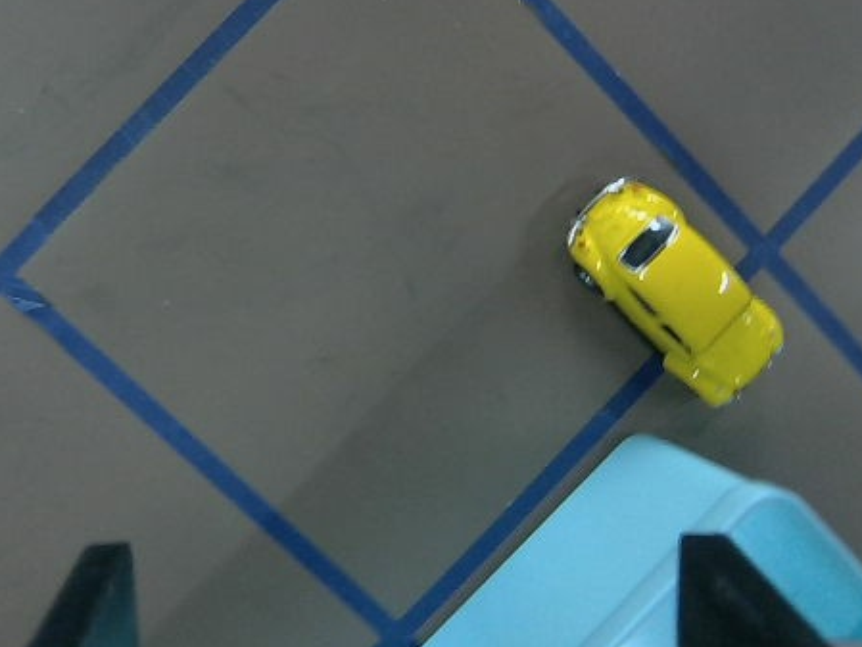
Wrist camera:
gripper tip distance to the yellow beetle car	9 inches
